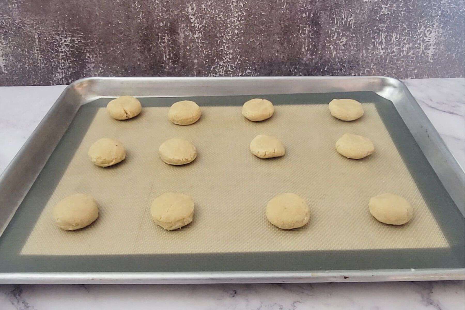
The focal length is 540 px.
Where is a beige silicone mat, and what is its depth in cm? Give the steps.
Pixel: (238, 187)
Opposite edges: (53, 194), (414, 184)
Apparent size = sqrt((414 - 53)**2 + (194 - 184)**2) = 361 px
Physical size ~ 36.4 cm
Distance = focal length * physical size / apparent size = 540 * 36.4 / 361 = 54.4 cm
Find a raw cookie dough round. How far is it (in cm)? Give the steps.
Pixel: (75, 212)
Opposite edges: (53, 218), (97, 205)
Apparent size = sqrt((97 - 53)**2 + (218 - 205)**2) = 46 px
Physical size ~ 4.2 cm
Distance = focal length * physical size / apparent size = 540 * 4.2 / 46 = 49.3 cm
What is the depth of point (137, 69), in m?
0.704
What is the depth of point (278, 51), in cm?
68.3
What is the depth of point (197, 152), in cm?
58.4
